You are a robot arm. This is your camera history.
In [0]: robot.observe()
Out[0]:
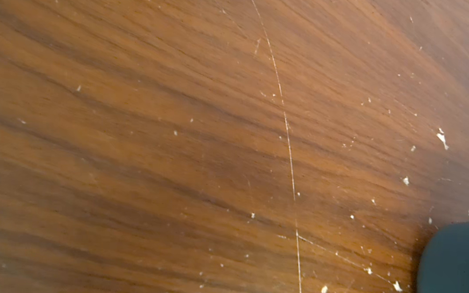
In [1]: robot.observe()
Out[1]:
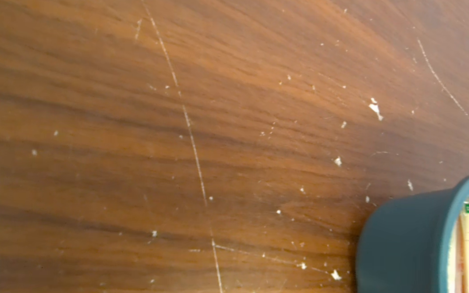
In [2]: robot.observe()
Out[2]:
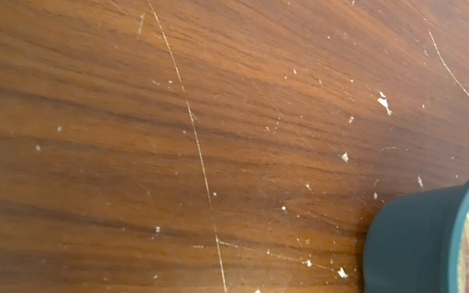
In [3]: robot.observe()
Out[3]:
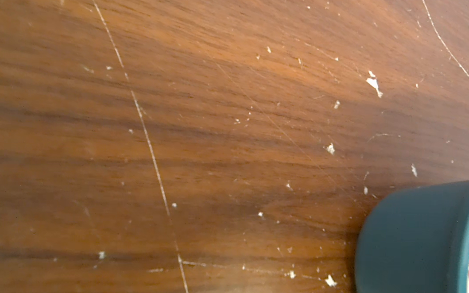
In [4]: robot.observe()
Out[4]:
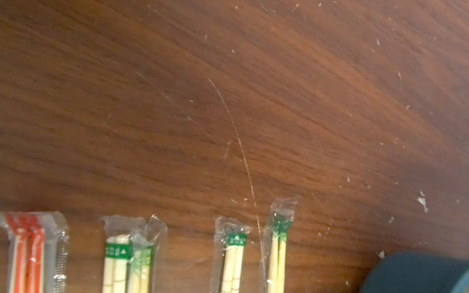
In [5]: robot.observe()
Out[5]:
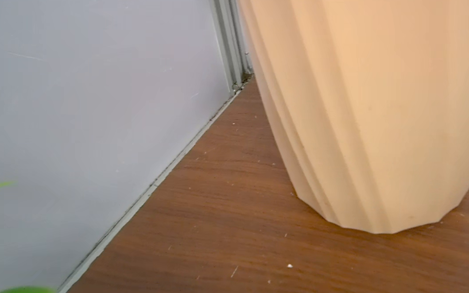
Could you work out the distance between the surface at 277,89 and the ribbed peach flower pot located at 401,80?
68 mm
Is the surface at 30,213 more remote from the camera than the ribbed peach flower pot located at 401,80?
yes
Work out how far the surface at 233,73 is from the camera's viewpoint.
523 mm
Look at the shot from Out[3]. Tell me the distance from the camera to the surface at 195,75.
134 mm
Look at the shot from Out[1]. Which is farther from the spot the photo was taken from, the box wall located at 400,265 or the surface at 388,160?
the surface at 388,160
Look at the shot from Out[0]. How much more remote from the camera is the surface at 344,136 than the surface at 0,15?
44 mm
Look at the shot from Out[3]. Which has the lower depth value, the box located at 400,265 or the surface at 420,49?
the box located at 400,265
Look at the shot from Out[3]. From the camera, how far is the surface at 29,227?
107 mm
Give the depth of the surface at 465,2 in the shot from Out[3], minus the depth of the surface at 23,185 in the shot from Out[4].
99 mm
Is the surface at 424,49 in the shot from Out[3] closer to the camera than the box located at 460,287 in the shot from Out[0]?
no
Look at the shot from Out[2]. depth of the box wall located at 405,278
133 mm
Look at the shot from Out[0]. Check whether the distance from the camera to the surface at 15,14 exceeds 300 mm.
no
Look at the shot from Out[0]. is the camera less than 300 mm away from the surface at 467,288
yes
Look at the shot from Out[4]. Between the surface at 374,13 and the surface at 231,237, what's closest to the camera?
the surface at 231,237
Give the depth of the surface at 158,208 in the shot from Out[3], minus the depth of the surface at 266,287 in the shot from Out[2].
-28 mm
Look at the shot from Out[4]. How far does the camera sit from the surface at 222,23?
166 mm
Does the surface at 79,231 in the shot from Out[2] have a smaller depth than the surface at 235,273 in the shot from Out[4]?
yes
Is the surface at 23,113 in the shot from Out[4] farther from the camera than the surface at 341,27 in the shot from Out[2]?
no
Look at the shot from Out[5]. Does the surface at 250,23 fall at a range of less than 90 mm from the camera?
no
